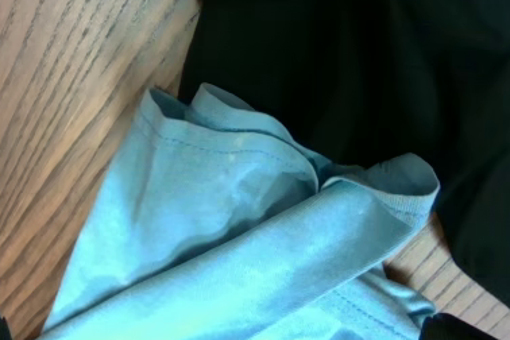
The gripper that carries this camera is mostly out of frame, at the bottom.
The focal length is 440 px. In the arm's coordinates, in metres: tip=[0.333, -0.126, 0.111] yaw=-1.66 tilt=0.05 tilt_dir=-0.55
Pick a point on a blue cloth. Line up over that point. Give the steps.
Blue cloth: at (231, 306)
Where the gripper would land: (209, 170)
Gap right in the image ≈ 0.010 m
Gap up in the image ≈ -0.069 m
Image right, in the arm's axes = (cos(yaw), sin(yaw)) = (cos(-1.66), sin(-1.66)) = (-0.089, -0.996)
Image up, in the arm's axes = (-sin(yaw), cos(yaw)) = (0.996, -0.089)
Move = gap right × image right + gap up × image up = 0.010 × (-0.089, -0.996) + (-0.069) × (0.996, -0.089) = (-0.070, -0.004) m
Target = tip + move = (0.333, -0.126) + (-0.070, -0.004) = (0.263, -0.130) m
Distance to move = √((-0.070)² + (-0.004)²) = 0.070 m
Lined up to begin with (within 0.02 m)? 0.070 ≥ 0.02, so no
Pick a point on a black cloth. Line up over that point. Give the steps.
Black cloth: at (447, 47)
Where the gripper would land: (209, 170)
Gap right in the image ≈ 0.086 m
Gap up in the image ≈ 0.052 m
Image right, in the arm's axes = (cos(yaw), sin(yaw)) = (cos(-1.66), sin(-1.66)) = (-0.089, -0.996)
Image up, in the arm's axes = (-sin(yaw), cos(yaw)) = (0.996, -0.089)
Move = gap right × image right + gap up × image up = 0.086 × (-0.089, -0.996) + 0.052 × (0.996, -0.089) = (0.044, -0.090) m
Target = tip + move = (0.333, -0.126) + (0.044, -0.090) = (0.377, -0.216) m
Distance to move = √(0.044² + (-0.090)²) = 0.100 m
Lined up to begin with (within 0.02 m)? 0.100 ≥ 0.02, so no
